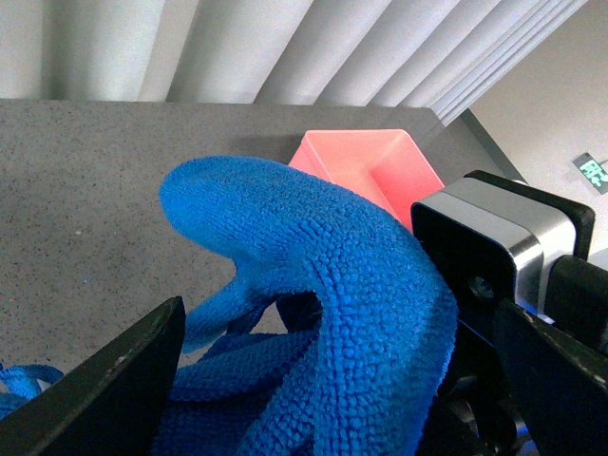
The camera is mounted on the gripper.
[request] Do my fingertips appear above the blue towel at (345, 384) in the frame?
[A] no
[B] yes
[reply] B
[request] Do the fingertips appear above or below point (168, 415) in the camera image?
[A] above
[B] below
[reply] A
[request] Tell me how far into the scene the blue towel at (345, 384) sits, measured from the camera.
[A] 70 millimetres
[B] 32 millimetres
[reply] A
